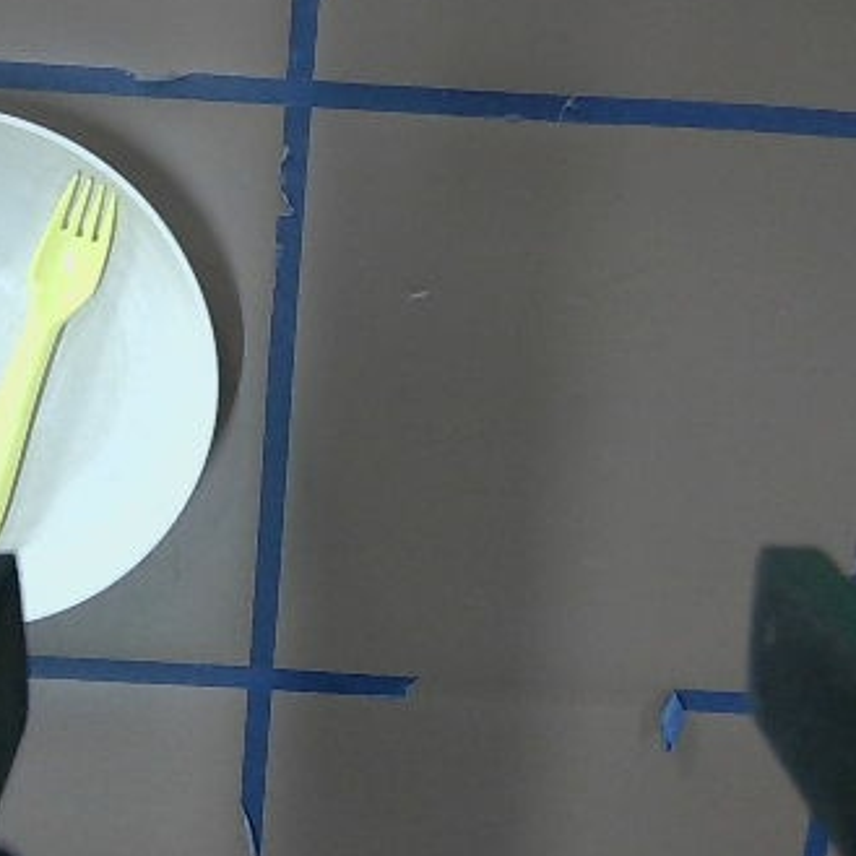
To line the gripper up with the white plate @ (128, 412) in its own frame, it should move 0.084 m left and 0.073 m down.
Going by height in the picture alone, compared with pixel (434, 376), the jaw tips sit lower.
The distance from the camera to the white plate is 0.474 m.
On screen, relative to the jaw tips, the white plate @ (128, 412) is higher.
